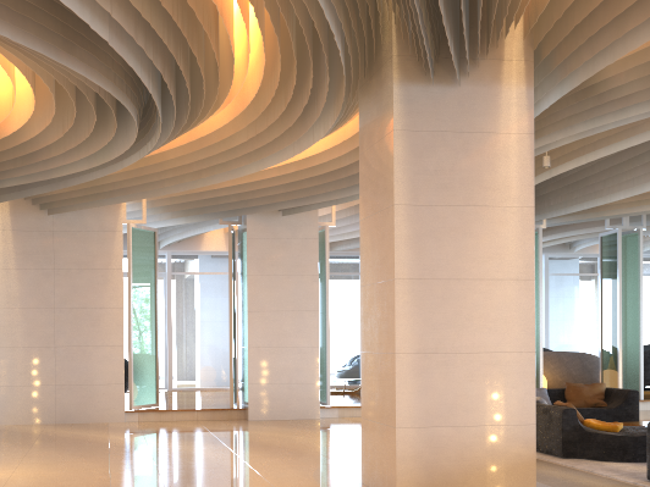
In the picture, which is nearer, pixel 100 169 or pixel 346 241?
pixel 100 169

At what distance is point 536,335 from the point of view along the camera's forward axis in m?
20.0

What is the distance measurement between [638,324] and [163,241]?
34.3 ft

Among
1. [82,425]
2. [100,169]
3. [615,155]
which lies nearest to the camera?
[100,169]

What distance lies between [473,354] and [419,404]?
2.08 feet

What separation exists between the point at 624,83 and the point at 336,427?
803 cm

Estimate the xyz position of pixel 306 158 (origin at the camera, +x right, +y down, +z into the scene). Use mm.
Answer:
(-273, -1210, 15701)

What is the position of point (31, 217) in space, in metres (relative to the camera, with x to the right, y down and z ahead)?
(-4.91, -0.42, 18.17)

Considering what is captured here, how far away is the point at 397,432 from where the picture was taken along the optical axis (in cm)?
900

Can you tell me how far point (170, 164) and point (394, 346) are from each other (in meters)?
6.82

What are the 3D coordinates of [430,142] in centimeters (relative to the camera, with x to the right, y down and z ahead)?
(89, -85, 929)

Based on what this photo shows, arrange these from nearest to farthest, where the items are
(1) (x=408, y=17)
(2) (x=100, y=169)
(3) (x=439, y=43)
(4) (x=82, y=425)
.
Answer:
1. (1) (x=408, y=17)
2. (3) (x=439, y=43)
3. (2) (x=100, y=169)
4. (4) (x=82, y=425)

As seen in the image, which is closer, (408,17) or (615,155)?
(408,17)

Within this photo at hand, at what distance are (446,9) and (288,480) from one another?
4892 mm

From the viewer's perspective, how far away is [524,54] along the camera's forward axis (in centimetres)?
952

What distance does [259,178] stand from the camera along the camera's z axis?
16.8 m

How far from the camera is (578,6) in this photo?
8.43 metres

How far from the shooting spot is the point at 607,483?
32.8ft

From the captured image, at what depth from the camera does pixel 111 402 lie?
1815 centimetres

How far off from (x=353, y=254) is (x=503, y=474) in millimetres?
17715

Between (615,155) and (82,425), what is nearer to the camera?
(615,155)

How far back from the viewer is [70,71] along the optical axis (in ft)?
29.7

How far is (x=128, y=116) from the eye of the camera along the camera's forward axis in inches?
474
